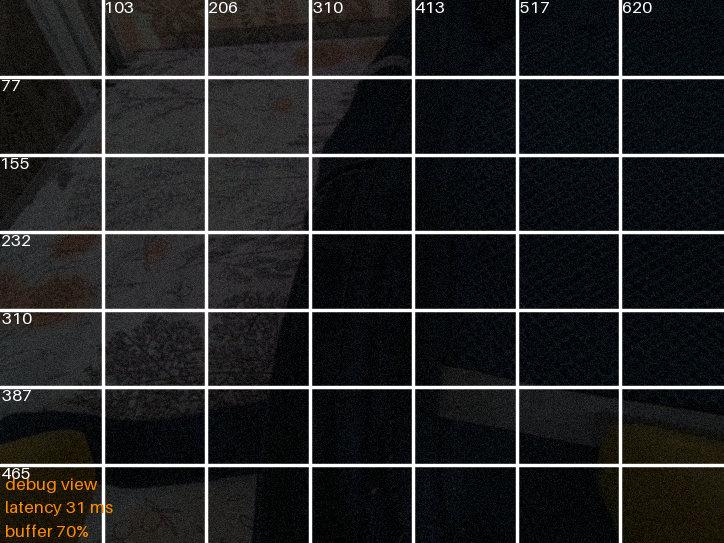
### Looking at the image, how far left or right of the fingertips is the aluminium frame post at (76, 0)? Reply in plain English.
The lateral shift required before the jaws line up with the aluminium frame post at (76, 0) is 20.8 centimetres left.

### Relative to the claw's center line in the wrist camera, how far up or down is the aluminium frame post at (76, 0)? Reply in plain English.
The TCP, moving up or down in the tool frame to center on the aluminium frame post at (76, 0), needs to go 7.9 centimetres up.

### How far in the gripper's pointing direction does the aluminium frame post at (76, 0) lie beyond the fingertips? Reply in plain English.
In the gripper's forward direction, the gap from the tips to the aluminium frame post at (76, 0) measures 37.9 centimetres.

